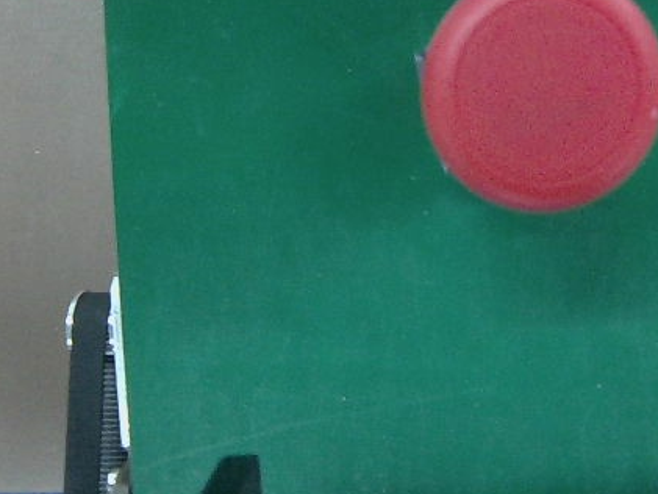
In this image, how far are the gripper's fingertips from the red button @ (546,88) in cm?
8.4 cm
